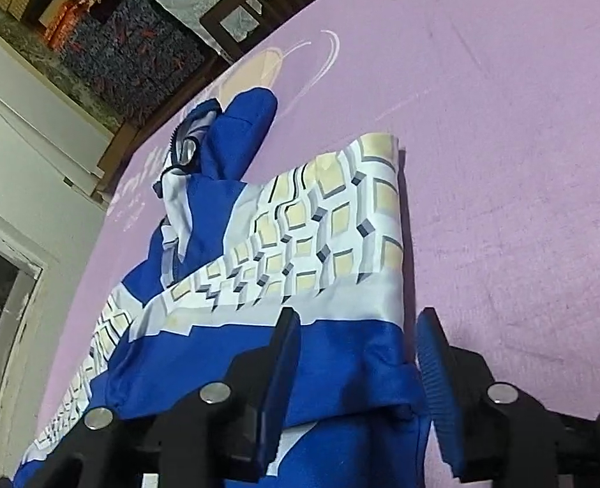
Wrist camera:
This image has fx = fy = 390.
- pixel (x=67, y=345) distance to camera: 509 millimeters
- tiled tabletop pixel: No tiled tabletop in view
